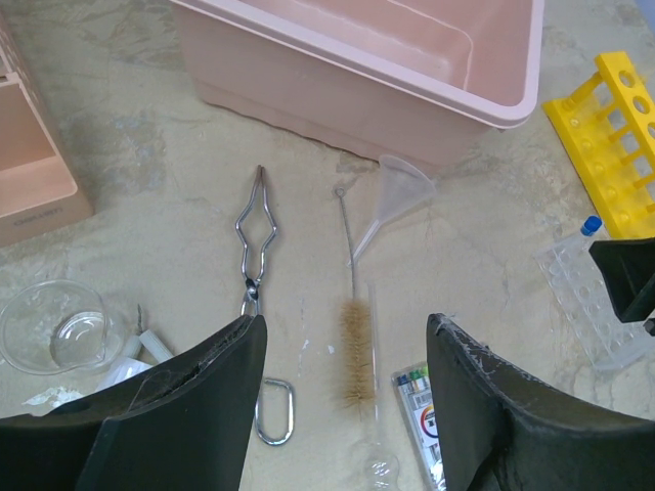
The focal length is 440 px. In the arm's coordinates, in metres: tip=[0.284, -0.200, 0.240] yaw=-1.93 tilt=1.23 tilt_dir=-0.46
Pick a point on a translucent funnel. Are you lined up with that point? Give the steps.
Translucent funnel: at (407, 188)
Where the gripper would land if lowered straight down: (280, 384)
Offset right in the image ≈ 0.109 m
Offset up in the image ≈ 0.190 m
Image right, in the arm's axes = (cos(yaw), sin(yaw)) = (cos(-1.93), sin(-1.93)) = (-0.352, -0.936)
Image up, in the arm's axes = (-sin(yaw), cos(yaw)) = (0.936, -0.352)
Move = offset right * image right + offset up * image up = 0.109 * (-0.352, -0.936) + 0.190 * (0.936, -0.352) = (0.139, -0.169) m
Goal = tip + move = (0.284, -0.200) + (0.139, -0.169) = (0.423, -0.369) m
Distance to move = sqrt(0.139^2 + (-0.169)^2) = 0.219 m
Lined up (within 0.02 m)? 0.219 >= 0.02, so no
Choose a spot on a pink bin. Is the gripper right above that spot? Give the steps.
Pink bin: at (381, 76)
Where the gripper would land if lowered straight down: (280, 384)
Offset right in the image ≈ 0.039 m
Offset up in the image ≈ 0.190 m
Image right, in the arm's axes = (cos(yaw), sin(yaw)) = (cos(-1.93), sin(-1.93)) = (-0.352, -0.936)
Image up, in the arm's axes = (-sin(yaw), cos(yaw)) = (0.936, -0.352)
Move = offset right * image right + offset up * image up = 0.039 * (-0.352, -0.936) + 0.190 * (0.936, -0.352) = (0.164, -0.103) m
Goal = tip + move = (0.284, -0.200) + (0.164, -0.103) = (0.448, -0.303) m
Distance to move = sqrt(0.164^2 + (-0.103)^2) = 0.194 m
Lined up (within 0.02 m)? 0.194 >= 0.02, so no
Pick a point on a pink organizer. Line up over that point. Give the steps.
Pink organizer: at (4, 193)
Where the gripper would land if lowered straight down: (280, 384)
Offset right in the image ≈ -0.222 m
Offset up in the image ≈ 0.134 m
Image right, in the arm's axes = (cos(yaw), sin(yaw)) = (cos(-1.93), sin(-1.93)) = (-0.352, -0.936)
Image up, in the arm's axes = (-sin(yaw), cos(yaw)) = (0.936, -0.352)
Move = offset right * image right + offset up * image up = -0.222 * (-0.352, -0.936) + 0.134 * (0.936, -0.352) = (0.204, 0.161) m
Goal = tip + move = (0.284, -0.200) + (0.204, 0.161) = (0.488, -0.039) m
Distance to move = sqrt(0.204^2 + 0.161^2) = 0.260 m
Lined up to begin with (within 0.02 m)? 0.260 >= 0.02, so no
